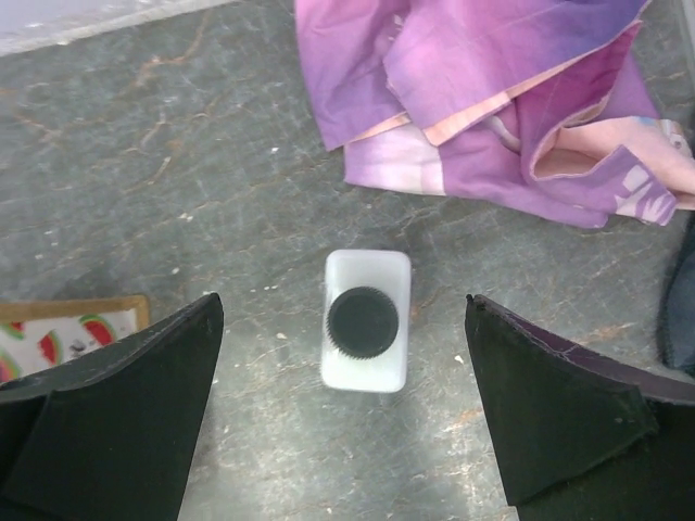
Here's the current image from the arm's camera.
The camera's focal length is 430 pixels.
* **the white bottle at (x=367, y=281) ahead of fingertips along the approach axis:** 5.1 centimetres.
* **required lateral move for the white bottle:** Right.
